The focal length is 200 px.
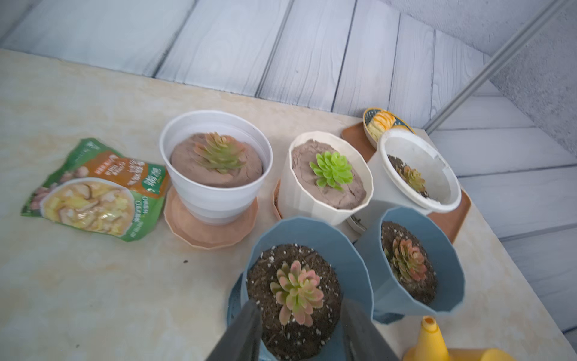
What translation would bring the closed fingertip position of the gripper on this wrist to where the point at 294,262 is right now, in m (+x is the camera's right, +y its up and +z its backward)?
(-0.002, -0.031, -0.154)

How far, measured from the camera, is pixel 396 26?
48.7 cm

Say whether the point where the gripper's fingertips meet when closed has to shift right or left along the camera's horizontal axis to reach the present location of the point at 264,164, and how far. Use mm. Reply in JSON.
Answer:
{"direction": "left", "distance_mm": 43}

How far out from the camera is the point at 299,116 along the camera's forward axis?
0.55 meters

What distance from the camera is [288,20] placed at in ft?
1.40

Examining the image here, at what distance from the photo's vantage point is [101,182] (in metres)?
0.28

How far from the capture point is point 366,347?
6.4 centimetres

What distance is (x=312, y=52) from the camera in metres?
0.48

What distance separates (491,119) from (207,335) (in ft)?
2.96

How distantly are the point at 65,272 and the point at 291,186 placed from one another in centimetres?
28.1

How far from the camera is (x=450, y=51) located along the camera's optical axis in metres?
0.57

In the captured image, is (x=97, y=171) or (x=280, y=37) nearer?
(x=97, y=171)

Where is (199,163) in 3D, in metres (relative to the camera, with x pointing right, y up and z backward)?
(-0.117, 0.032, -0.245)

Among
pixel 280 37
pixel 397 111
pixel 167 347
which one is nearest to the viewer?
pixel 167 347

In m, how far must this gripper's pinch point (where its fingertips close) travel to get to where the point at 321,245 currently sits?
0.17

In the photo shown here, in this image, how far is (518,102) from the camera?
22.92 inches

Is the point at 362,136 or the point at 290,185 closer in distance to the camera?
the point at 290,185

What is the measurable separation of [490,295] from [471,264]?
0.07m

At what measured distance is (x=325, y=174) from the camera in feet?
0.93

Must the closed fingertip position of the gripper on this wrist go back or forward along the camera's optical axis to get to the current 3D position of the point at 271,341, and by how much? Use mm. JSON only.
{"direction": "forward", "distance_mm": 111}

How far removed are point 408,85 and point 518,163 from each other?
37.3 cm

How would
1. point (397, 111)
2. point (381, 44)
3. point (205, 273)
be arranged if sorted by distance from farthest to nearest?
point (397, 111) → point (381, 44) → point (205, 273)

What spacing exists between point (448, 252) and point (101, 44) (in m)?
0.69

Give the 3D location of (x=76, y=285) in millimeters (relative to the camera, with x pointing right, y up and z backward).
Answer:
(-252, -101, -231)

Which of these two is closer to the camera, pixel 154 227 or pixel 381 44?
pixel 154 227

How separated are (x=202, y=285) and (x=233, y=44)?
446 mm

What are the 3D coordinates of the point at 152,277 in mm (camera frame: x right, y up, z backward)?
(-184, -104, -259)
